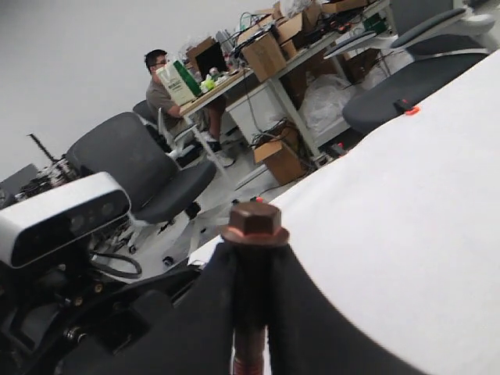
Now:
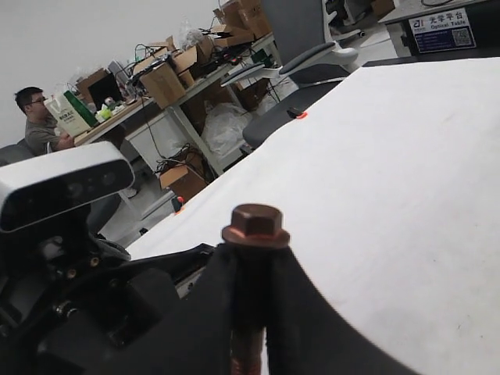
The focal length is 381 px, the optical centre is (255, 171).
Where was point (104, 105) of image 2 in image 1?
[208, 75]
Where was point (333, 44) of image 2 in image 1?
[464, 11]
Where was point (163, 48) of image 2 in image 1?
[269, 16]
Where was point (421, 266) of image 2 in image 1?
out of view
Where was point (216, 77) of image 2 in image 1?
[321, 47]
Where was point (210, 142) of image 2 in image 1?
[308, 117]
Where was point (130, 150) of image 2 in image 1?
[229, 121]
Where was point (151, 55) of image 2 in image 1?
[256, 23]
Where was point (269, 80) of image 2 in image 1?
[379, 50]
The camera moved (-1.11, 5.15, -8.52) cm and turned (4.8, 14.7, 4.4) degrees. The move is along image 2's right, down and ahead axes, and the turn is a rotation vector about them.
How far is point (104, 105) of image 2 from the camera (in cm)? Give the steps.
Match in image 1: (208, 75)
Lens distortion: small
Without the rotation = (208, 75) rotated by (-4.8, -14.7, -4.4) degrees = (98, 111)
Parallax in x = 98 − 104 = -6 px, too small to triangulate
Depth by eye ≈ 262.6 cm
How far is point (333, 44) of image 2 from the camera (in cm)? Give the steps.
Match in image 1: (464, 11)
Lens distortion: small
Without the rotation = (464, 11) rotated by (-4.8, -14.7, -4.4) degrees = (336, 50)
Parallax in y = 50 − 44 = 6 px, too small to triangulate
Depth by eye ≈ 143.5 cm
